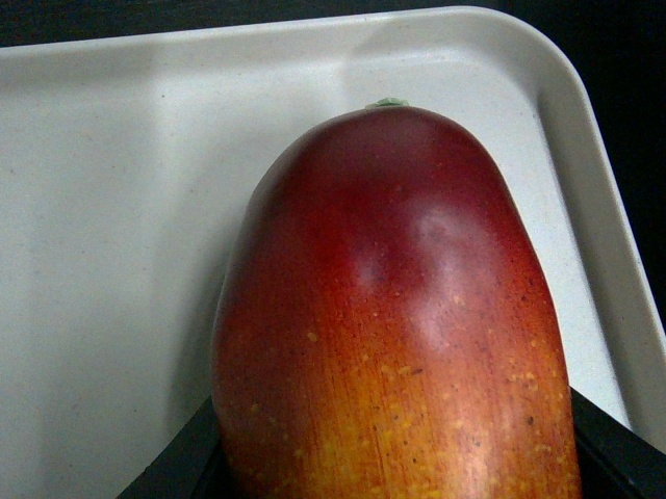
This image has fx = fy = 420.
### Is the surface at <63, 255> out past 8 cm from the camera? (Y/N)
Y.

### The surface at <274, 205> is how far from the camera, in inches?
2.8 in.

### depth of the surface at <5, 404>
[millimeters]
98 mm.

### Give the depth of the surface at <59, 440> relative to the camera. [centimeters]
9.8 cm.

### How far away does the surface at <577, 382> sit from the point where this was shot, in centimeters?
9.7 cm.

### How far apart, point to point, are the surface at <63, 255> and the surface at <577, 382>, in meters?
0.130 m.

